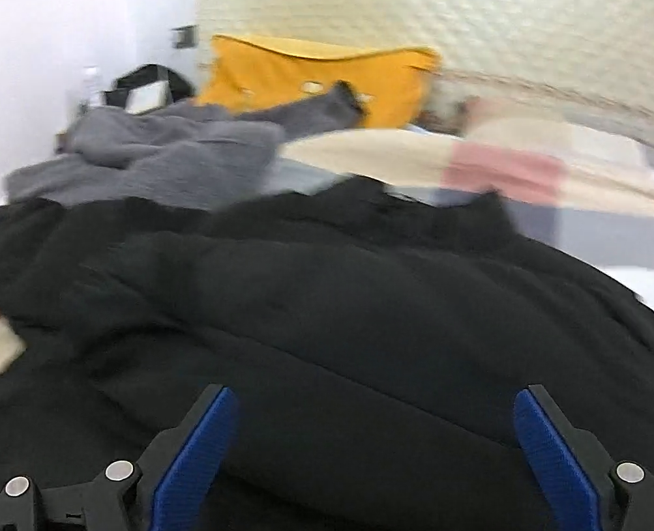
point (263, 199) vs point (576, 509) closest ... point (576, 509)
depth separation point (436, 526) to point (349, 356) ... 4.9 cm
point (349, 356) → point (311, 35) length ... 106.0 cm
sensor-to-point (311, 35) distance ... 98.9 cm
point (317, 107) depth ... 80.3 cm
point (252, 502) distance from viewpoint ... 16.5 cm
